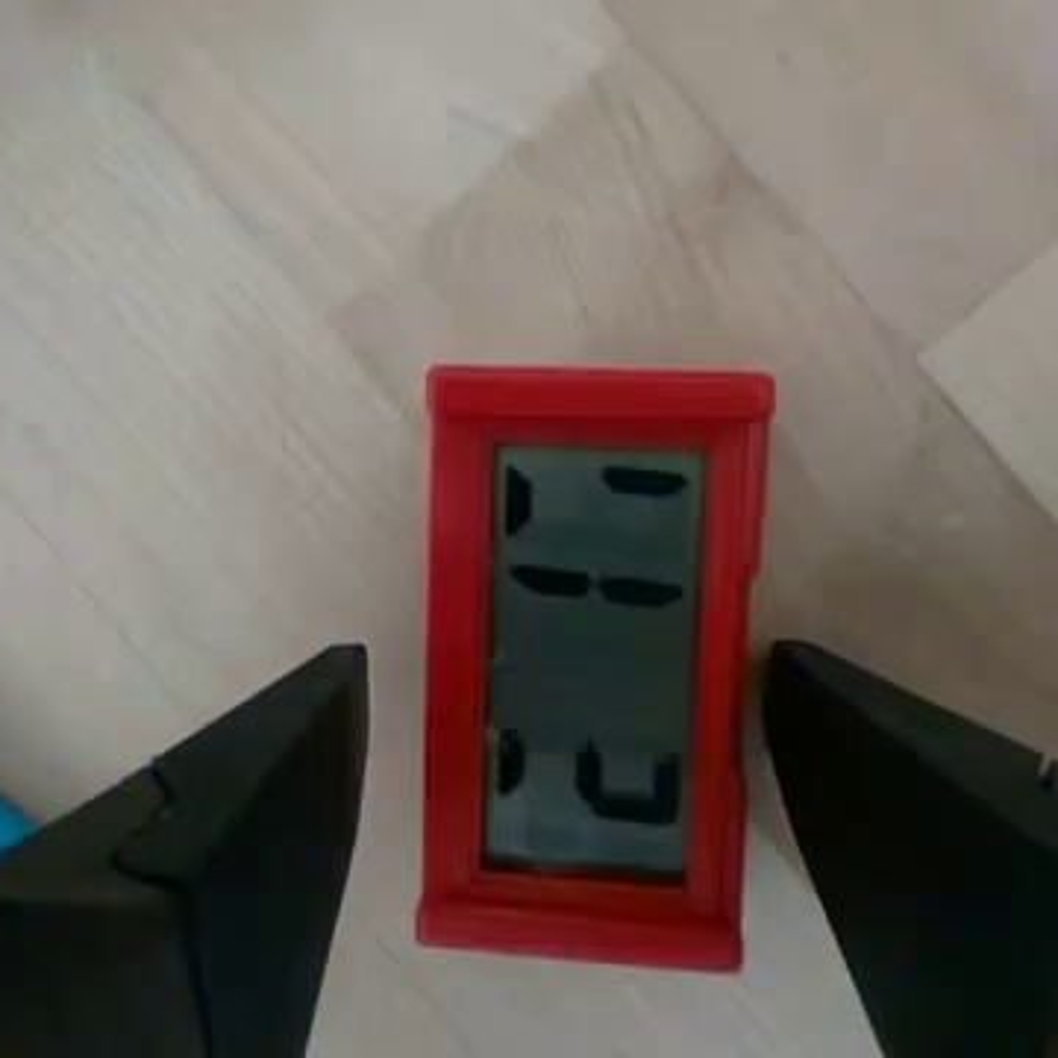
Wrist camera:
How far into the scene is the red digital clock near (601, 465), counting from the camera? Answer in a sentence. From where the picture was taken, the red digital clock near (601, 465) is about 9.6 centimeters away.
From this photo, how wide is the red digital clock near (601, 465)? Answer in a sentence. The estimated width of the red digital clock near (601, 465) is 3.2 centimeters.
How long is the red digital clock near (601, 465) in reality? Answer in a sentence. Measured end to end, the red digital clock near (601, 465) is approximately 6.0 centimeters.
